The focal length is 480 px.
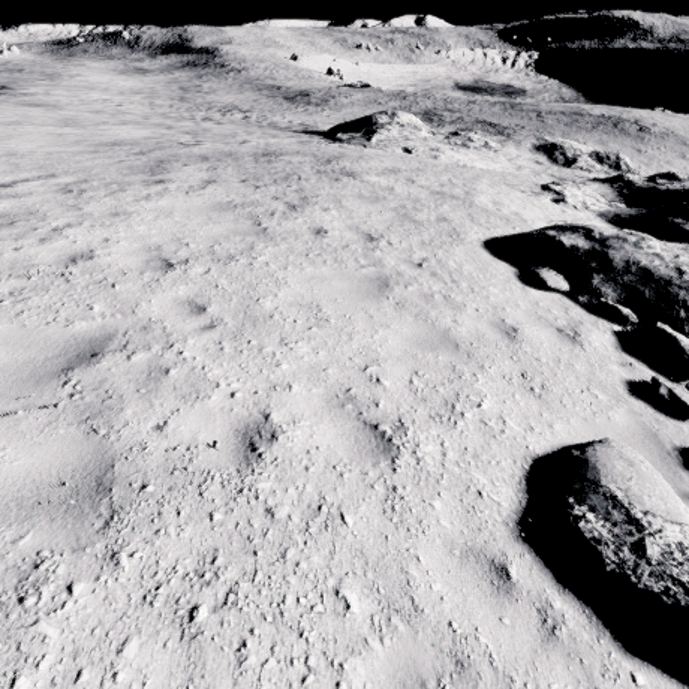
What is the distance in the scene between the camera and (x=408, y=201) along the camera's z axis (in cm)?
1294

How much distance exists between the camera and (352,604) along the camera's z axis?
3110mm

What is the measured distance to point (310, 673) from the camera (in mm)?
2761

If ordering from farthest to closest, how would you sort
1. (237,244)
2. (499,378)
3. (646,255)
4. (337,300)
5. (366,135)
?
(366,135) > (646,255) > (237,244) > (337,300) > (499,378)

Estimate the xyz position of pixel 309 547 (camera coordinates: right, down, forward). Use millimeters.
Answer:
(-226, 1332, 3360)

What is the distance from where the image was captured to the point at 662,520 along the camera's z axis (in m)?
3.82

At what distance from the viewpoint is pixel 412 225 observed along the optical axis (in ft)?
35.4

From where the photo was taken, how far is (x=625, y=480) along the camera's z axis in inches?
163

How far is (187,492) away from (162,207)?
6.87m

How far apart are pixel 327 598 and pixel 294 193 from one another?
9.99 m

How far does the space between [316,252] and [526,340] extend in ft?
12.1

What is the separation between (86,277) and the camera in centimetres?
599

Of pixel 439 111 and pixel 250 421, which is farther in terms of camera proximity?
pixel 439 111

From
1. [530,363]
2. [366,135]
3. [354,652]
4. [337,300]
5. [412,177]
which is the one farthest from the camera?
[366,135]

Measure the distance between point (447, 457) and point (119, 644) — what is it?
2.71 meters

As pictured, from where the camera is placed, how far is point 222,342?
5.24 metres

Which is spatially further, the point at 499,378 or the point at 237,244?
the point at 237,244

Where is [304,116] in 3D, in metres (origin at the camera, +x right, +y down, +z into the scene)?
(-4.38, -25.64, 51.42)

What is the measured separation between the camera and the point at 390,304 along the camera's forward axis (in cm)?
680

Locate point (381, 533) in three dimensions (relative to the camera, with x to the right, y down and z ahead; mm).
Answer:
(270, 1329, 3562)

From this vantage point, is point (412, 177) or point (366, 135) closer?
point (412, 177)

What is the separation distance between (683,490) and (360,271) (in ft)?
16.4

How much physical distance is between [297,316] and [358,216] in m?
5.33
